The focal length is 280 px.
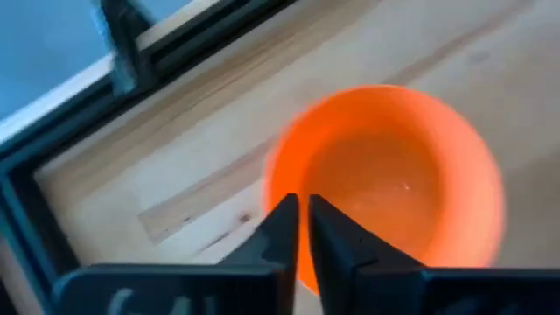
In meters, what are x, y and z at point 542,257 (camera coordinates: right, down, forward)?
(0.171, 0.064, 0.184)

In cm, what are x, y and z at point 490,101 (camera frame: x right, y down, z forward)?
(14.7, -4.1, 19.7)

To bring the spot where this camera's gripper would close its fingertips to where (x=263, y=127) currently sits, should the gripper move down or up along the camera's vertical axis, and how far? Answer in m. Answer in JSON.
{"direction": "up", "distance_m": 0.043}

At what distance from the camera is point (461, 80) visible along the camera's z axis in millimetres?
201

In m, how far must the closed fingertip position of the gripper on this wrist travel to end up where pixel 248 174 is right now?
0.098

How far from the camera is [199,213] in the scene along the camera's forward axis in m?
0.199

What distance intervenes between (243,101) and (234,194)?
0.068 metres

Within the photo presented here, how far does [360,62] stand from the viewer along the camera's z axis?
0.205 m

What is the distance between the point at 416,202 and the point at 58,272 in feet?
0.792

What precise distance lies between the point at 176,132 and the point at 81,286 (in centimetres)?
18.5

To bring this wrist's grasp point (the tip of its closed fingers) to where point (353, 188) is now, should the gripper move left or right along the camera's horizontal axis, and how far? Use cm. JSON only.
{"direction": "right", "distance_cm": 3.4}

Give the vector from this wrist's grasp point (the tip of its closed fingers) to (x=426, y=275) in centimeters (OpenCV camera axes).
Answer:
(0.9, -0.4, -7.2)

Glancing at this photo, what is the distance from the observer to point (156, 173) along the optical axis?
20.5cm

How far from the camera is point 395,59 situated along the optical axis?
204 millimetres

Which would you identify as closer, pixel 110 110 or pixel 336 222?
pixel 336 222

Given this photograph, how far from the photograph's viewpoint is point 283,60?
0.209 meters

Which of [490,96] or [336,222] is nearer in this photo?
[336,222]

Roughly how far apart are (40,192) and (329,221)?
233 millimetres

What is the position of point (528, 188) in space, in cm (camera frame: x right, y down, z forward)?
(16.5, 1.9, 18.9)

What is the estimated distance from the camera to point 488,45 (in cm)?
20.2

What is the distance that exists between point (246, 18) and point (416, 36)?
4.96 inches

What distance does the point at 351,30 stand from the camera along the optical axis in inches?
8.20

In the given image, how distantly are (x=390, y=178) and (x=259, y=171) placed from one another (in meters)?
0.087

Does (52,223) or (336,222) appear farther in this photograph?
(52,223)

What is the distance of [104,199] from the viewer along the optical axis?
0.204m
